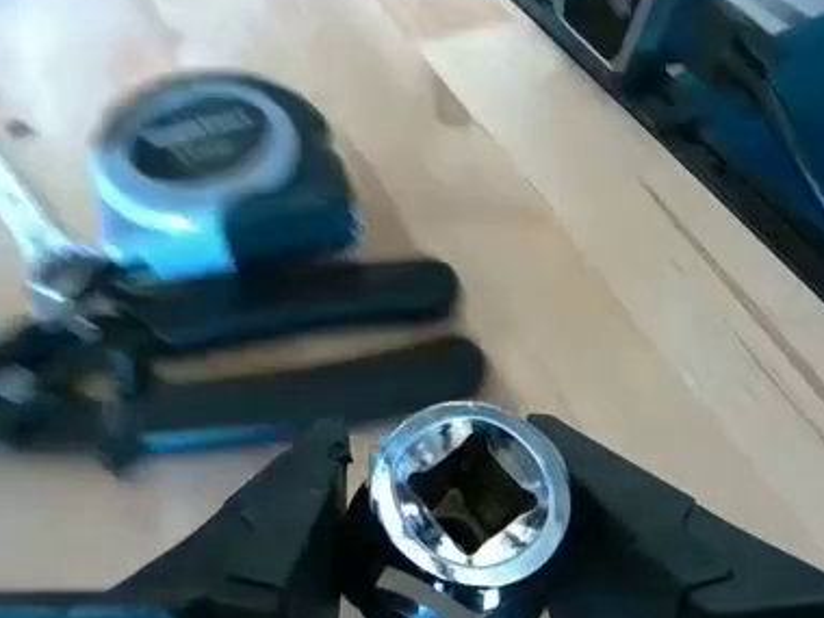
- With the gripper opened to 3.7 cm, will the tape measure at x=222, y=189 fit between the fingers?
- Nope
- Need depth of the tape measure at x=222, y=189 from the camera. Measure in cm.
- It's roughly 18.3 cm from the lens.
